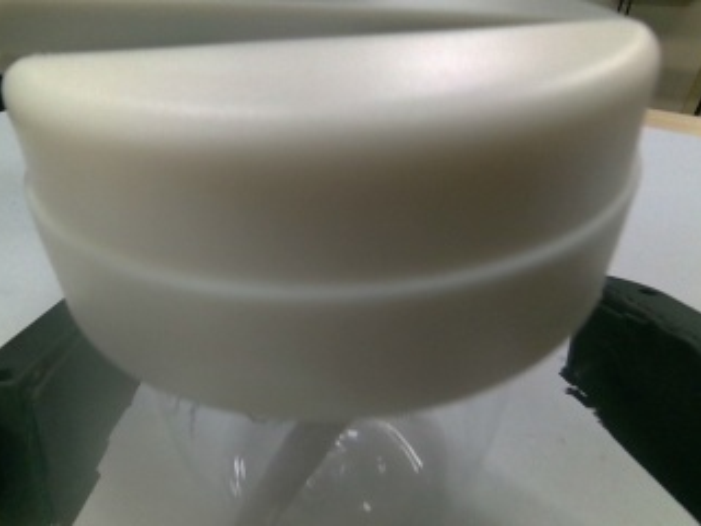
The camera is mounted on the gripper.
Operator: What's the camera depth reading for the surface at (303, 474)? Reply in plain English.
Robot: In this image, the depth of the surface at (303, 474) is roughly 5.2 in.
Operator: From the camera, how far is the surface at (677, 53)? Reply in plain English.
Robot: The camera sees the surface at (677, 53) at a depth of 46.5 in.
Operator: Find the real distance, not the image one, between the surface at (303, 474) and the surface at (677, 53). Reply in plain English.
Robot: The surface at (303, 474) and the surface at (677, 53) sit about 55.9 in from each other.
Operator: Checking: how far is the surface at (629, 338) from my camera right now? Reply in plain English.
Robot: The distance from the camera to the surface at (629, 338) is 3.1 in.
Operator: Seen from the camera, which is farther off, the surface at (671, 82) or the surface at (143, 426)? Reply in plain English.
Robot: In this photo, of the surface at (671, 82) and the surface at (143, 426), the more distant one is the surface at (671, 82).
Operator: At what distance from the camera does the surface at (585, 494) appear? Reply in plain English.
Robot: The camera sees the surface at (585, 494) at a depth of 5.2 in.
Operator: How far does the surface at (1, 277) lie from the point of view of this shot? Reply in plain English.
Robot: Measured from the camera, the surface at (1, 277) is 7.8 in away.
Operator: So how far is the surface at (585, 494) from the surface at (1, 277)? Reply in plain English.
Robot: Going straight from the surface at (585, 494) to the surface at (1, 277) covers 9.2 in.
